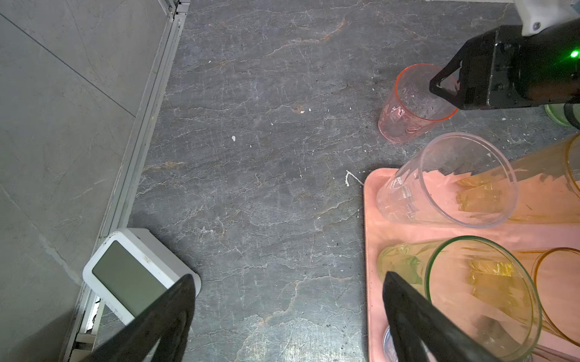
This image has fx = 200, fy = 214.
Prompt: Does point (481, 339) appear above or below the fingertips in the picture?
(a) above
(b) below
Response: (b) below

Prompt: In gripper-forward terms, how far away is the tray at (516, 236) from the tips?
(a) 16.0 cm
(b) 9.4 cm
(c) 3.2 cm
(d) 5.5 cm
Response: (a) 16.0 cm

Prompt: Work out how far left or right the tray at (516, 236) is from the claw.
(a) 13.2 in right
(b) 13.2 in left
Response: (a) 13.2 in right

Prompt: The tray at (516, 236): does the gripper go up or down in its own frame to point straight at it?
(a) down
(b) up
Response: (a) down

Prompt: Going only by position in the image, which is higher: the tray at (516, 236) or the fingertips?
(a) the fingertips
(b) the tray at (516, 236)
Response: (b) the tray at (516, 236)

